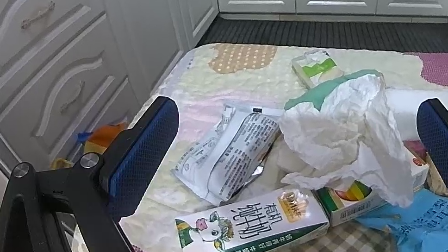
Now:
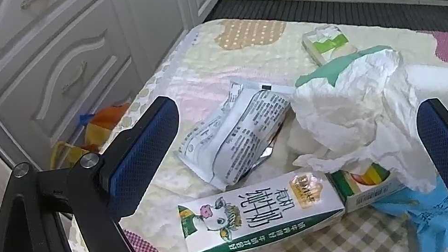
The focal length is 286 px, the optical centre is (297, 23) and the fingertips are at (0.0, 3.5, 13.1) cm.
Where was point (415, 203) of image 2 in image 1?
[397, 217]
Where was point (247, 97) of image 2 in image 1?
[239, 119]
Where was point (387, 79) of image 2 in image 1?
[369, 103]
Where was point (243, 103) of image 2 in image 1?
[235, 125]
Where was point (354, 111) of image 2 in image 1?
[338, 133]
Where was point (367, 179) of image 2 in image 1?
[350, 196]
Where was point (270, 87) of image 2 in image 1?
[260, 110]
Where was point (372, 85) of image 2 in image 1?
[354, 109]
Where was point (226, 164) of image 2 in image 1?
[220, 182]
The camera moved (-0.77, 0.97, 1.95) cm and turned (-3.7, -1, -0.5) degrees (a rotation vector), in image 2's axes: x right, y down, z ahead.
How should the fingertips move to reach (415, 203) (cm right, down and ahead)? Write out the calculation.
Match in image 1: (397, 217)
Lens distortion: too large to triangulate
Estimated depth ~ 18.0 cm
Right of the camera ~ 9.4 cm
Down from the camera ~ 14.3 cm
Offset = (right, down, depth) - fingertips = (9.4, 14.3, 18.0) - (0.0, 3.5, 13.1) = (9.4, 10.8, 4.9) cm
Between the fingers? no
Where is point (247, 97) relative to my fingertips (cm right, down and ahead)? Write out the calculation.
Match in image 1: (239, 119)
Lens distortion: small
Without the rotation = (239, 119) rotated by (3.7, 1, 0.5) degrees = (245, 98)
Disparity in x = 245 - 247 = -2 px, too small to triangulate
Estimated depth ~ 27.8 cm
Right of the camera ~ -5.0 cm
Down from the camera ~ 7.4 cm
Offset = (right, down, depth) - fingertips = (-5.0, 7.4, 27.8) - (0.0, 3.5, 13.1) = (-5.0, 3.9, 14.7) cm
Between the fingers? no
